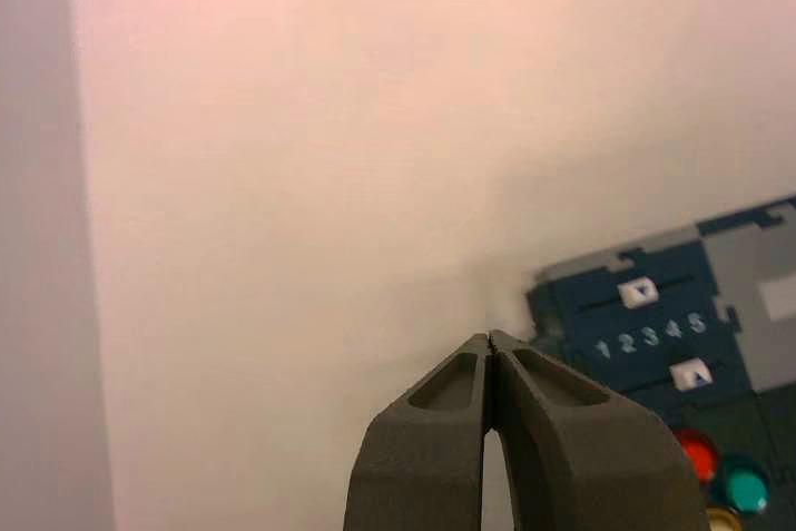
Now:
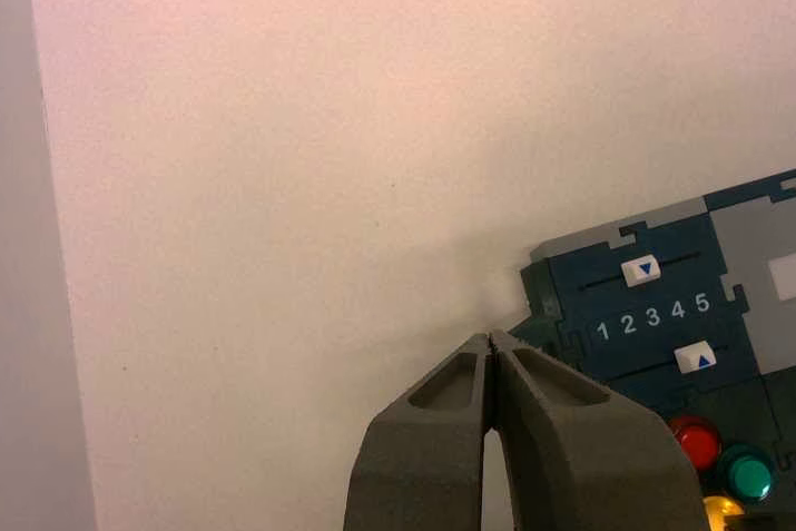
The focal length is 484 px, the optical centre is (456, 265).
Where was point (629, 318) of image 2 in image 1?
[628, 338]
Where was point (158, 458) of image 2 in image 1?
[176, 473]
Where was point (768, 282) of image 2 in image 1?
[759, 303]
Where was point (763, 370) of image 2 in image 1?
[756, 387]
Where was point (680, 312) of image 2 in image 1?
[677, 332]
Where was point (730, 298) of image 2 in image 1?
[723, 319]
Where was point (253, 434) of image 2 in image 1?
[268, 450]
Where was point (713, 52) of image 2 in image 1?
[704, 89]
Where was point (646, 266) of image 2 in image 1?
[643, 289]
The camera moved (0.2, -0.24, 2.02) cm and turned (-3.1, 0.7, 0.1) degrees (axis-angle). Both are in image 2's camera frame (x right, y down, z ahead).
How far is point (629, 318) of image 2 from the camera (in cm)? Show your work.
Match in image 1: (628, 338)
Lens distortion: small
With the camera's turn undone = (628, 338) rotated by (3.1, -0.7, -0.1) degrees = (620, 311)
Shift in x = 620 - 629 = -9 px, too small to triangulate
Depth ≈ 27.9 cm
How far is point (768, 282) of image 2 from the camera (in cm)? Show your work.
Match in image 1: (759, 303)
Lens distortion: small
With the camera's turn undone = (759, 303) rotated by (3.1, -0.7, -0.1) degrees = (750, 276)
Shift in x = 750 - 768 = -18 px
Pixels from centre = 750 - 456 = 294 px
Depth = (focal length · move right - pixels from centre · move ahead) / shift = (484 · 0.2 - 294 · 2.02) / (-18) = (96.8 - 593.88) / (-18) = -497.08 / (-18) = 27.6 cm
